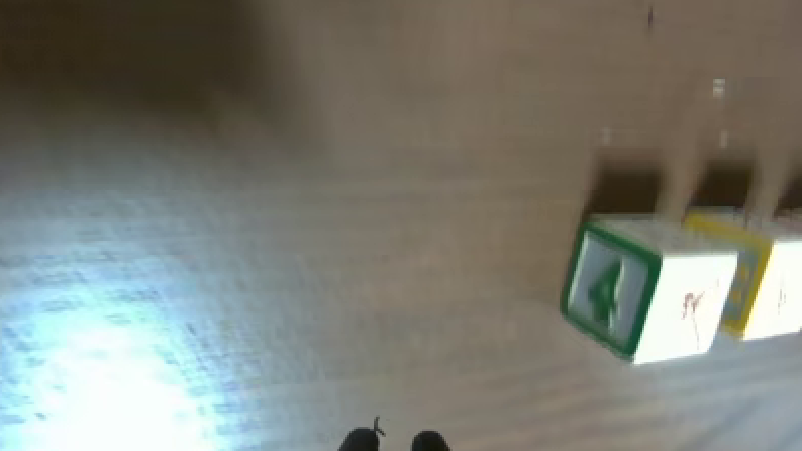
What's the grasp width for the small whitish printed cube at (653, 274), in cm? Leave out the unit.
4.1

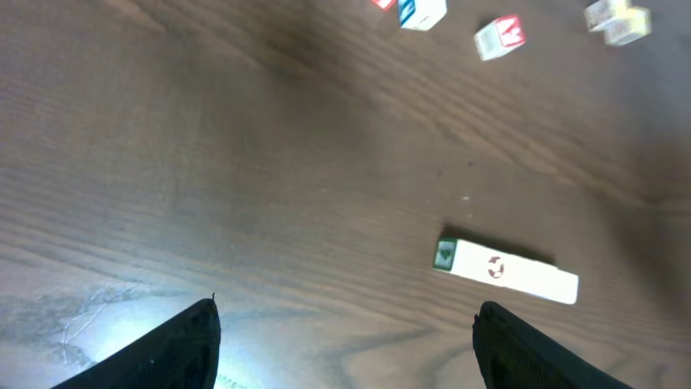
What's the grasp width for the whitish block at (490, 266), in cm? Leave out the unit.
3.0

